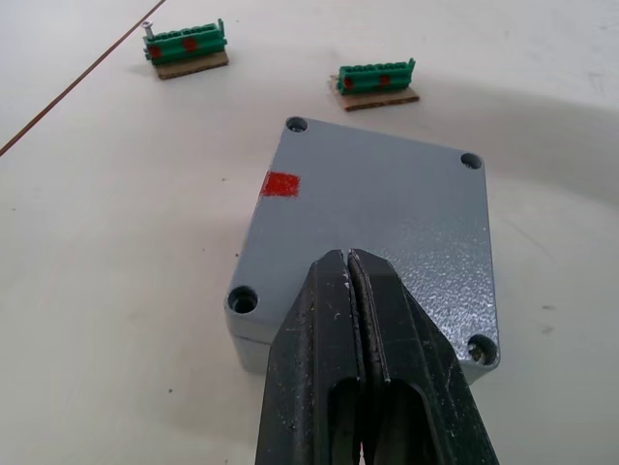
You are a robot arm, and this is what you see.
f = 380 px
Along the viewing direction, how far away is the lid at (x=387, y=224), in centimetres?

approximately 11.4 centimetres

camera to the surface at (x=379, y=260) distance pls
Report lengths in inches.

approximately 3.7 inches

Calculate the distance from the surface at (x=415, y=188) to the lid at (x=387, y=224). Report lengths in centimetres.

approximately 1.8 centimetres

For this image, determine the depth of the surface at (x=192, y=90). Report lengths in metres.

approximately 0.227 metres

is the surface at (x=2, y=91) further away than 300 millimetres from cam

no

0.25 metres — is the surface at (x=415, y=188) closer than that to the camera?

yes

